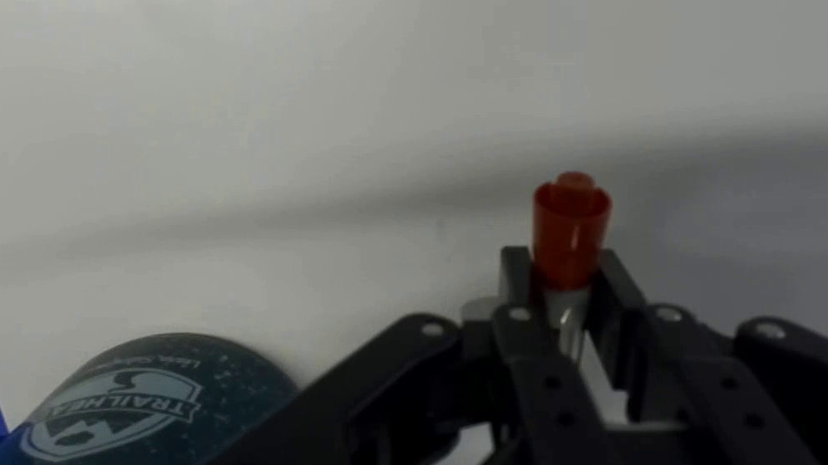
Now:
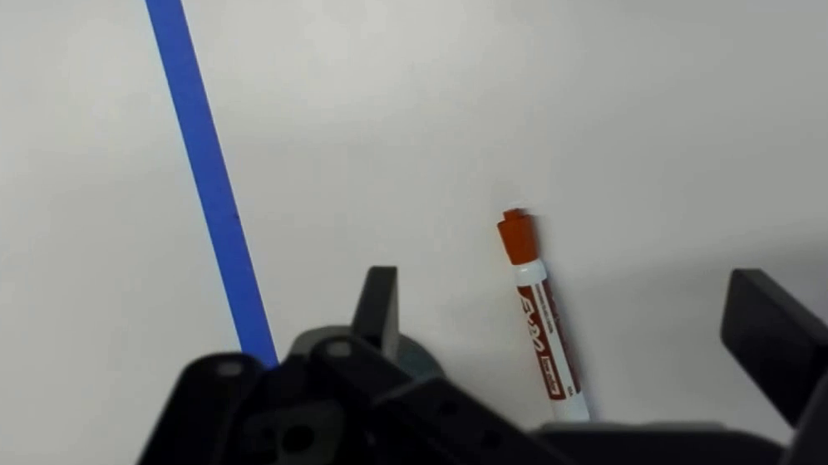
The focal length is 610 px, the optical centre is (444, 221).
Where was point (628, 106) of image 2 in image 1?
[641, 5]
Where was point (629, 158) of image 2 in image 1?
[629, 89]
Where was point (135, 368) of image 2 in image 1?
out of view
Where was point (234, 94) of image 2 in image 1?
out of view
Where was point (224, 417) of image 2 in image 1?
on the gripper
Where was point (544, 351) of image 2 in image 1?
hidden
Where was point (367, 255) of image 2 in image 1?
[170, 213]
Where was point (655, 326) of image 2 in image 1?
hidden
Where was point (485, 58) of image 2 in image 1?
out of view
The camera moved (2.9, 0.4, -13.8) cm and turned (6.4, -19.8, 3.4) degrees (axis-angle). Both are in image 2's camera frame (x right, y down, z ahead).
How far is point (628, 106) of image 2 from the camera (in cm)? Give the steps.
Same point in image 1: (641, 5)
Lens distortion: small
Corrected for the turn = (641, 5) rotated by (-6.4, 19.8, -3.4) degrees = (887, 26)
Parallax in x = 887 - 628 = 259 px
Pixels from centre = 887 - 444 = 443 px
Depth = (focal length × move right - pixels from centre × move ahead) / parallax = (610 × 2.9 - 443 × (-13.8)) / 259 = (1769 - (-6113.4)) / 259 = 7882.4 / 259 = 30.4 cm
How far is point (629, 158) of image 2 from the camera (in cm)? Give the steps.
Same point in image 1: (629, 89)
Lens distortion: small
Corrected for the turn = (629, 89) rotated by (-6.4, 19.8, -3.4) degrees = (882, 122)
Parallax in x = 882 - 629 = 253 px
Pixels from centre = 882 - 444 = 438 px
Depth = (focal length × move right - pixels from centre × move ahead) / parallax = (610 × 2.9 - 438 × (-13.8)) / 253 = (1769 - (-6044.4)) / 253 = 7813.4 / 253 = 30.9 cm
